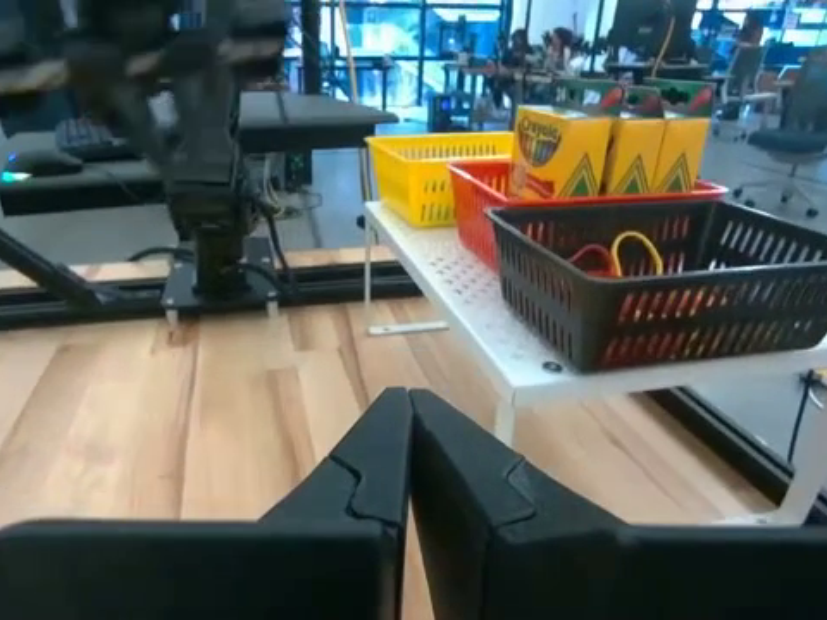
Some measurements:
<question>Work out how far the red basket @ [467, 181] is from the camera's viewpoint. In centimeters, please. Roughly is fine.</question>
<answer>37 centimeters</answer>
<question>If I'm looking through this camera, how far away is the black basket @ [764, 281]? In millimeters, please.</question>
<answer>233 millimeters</answer>
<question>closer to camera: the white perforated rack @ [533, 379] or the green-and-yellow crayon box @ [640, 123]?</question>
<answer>The white perforated rack</answer>
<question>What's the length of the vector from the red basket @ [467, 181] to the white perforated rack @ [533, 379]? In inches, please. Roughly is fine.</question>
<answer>7 inches</answer>
